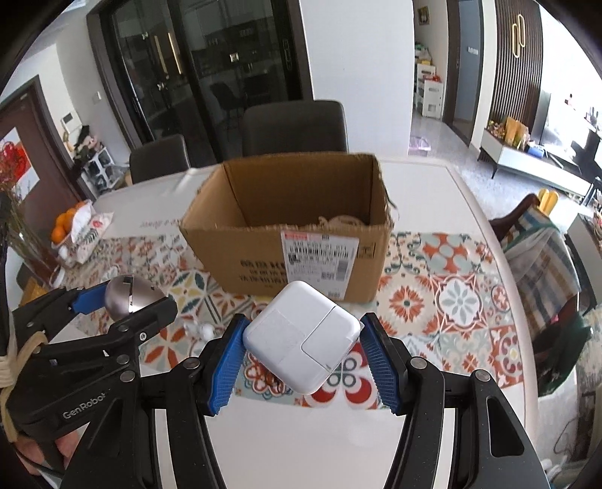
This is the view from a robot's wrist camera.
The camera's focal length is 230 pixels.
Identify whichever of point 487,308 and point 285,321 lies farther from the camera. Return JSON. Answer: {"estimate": "point 487,308"}
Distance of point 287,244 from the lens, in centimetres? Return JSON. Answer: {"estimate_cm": 22.9}
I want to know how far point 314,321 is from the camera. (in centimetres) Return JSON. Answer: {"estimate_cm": 10.0}
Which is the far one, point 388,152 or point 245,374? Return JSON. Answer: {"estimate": "point 388,152"}
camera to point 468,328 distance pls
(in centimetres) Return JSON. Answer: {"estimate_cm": 26.5}
